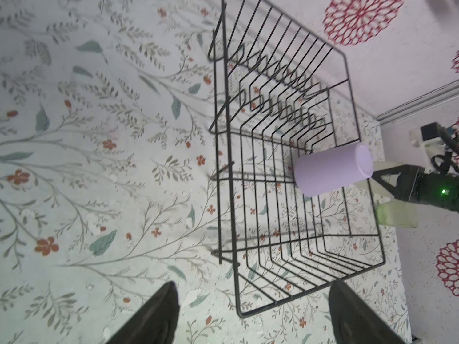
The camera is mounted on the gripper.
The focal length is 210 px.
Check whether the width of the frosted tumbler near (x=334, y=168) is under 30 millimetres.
no
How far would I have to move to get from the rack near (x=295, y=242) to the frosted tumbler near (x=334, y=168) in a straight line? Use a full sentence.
A string stretched from the rack near (x=295, y=242) to the frosted tumbler near (x=334, y=168) would measure 169 millimetres.
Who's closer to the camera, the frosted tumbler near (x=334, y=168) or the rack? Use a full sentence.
Of the rack and the frosted tumbler near (x=334, y=168), the one nearer the lens is the frosted tumbler.
